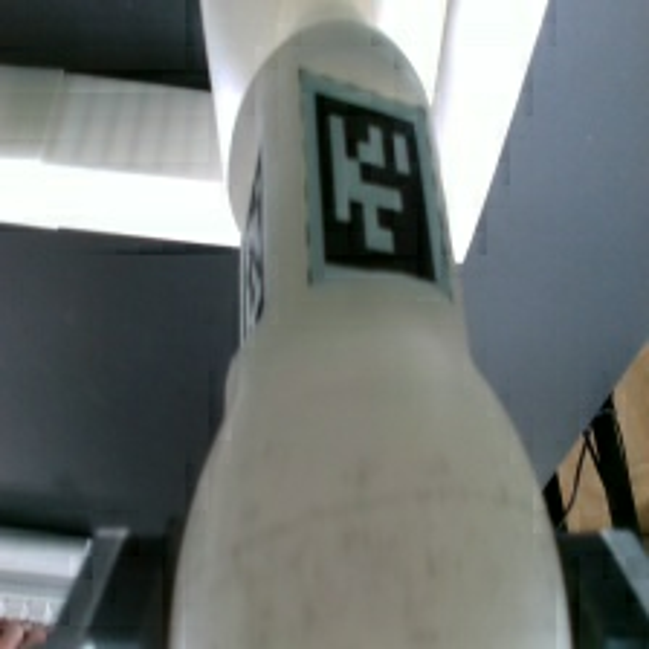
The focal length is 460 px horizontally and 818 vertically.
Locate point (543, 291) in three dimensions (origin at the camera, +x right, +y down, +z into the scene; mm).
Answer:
(122, -9, 262)

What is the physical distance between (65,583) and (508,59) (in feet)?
1.435

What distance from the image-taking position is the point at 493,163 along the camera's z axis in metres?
0.173

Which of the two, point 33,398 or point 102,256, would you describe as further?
point 33,398

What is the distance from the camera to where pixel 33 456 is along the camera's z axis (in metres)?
0.351

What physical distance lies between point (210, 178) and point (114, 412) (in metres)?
0.189

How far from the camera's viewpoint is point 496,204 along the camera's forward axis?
22.8 centimetres

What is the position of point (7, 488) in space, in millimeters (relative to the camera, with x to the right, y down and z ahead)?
(-266, 79, 378)

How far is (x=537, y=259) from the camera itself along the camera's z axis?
0.816 feet

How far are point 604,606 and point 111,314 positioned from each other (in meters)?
0.258

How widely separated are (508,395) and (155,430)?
0.252 meters

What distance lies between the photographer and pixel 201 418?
0.327 metres

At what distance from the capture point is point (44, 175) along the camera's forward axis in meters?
0.174

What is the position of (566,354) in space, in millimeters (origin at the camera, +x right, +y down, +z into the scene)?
(151, 13, 292)

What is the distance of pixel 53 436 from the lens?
0.336 m

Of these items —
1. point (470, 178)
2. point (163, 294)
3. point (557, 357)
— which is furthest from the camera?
point (557, 357)

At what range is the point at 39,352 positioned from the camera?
28.5 cm

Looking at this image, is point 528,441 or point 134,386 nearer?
point 134,386

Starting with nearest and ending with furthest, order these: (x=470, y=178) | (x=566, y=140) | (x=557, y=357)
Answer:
1. (x=470, y=178)
2. (x=566, y=140)
3. (x=557, y=357)

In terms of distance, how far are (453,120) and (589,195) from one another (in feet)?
0.340

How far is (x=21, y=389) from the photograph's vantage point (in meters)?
0.306

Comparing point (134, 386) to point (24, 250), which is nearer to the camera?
point (24, 250)

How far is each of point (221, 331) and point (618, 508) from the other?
1.146ft
